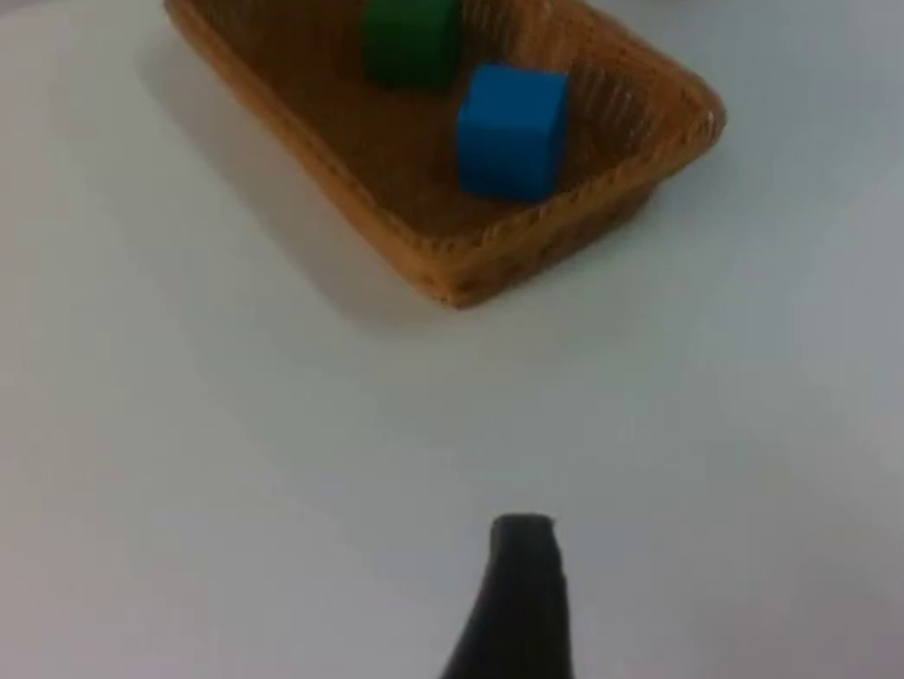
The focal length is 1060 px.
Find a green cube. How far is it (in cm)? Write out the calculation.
Position in the image: (413, 33)
Opposite edges: (362, 28), (460, 33)
Apparent size = sqrt((460 - 362)^2 + (33 - 28)^2) = 98 px
Physical size ≈ 6.0 cm
Distance from the camera = focal length * physical size / apparent size = 1060 * 6.0 / 98 = 64.9 cm
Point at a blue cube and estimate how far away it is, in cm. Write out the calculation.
Position in the image: (511, 111)
Opposite edges: (504, 198), (517, 70)
Apparent size = sqrt((517 - 504)^2 + (198 - 70)^2) = 129 px
Physical size ≈ 6.6 cm
Distance from the camera = focal length * physical size / apparent size = 1060 * 6.6 / 129 = 54.2 cm
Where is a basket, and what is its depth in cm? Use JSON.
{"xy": [269, 14], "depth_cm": 65.6}
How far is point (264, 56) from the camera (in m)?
0.654
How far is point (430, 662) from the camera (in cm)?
40.7
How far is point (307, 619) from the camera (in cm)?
41.9
